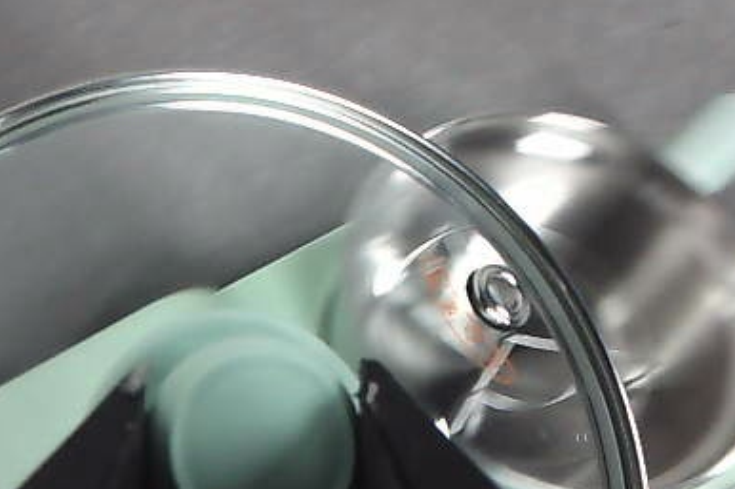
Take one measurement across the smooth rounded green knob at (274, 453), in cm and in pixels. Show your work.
True span ≈ 2.4 cm
Opposite edges: (154, 457), (354, 452)
Apparent span = √((354 − 154)² + (457 − 452)²) = 200 px
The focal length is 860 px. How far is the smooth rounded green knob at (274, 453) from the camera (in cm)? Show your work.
Depth = focal length × true span ÷ apparent span = 860 × 2.4 ÷ 200 = 10.3 cm
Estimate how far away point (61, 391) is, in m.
0.346
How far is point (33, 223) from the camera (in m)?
0.478
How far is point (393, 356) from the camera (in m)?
0.314
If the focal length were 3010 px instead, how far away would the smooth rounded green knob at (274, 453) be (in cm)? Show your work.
Depth = focal length × true span ÷ apparent span = 3010 × 2.4 ÷ 200 = 36.1 cm
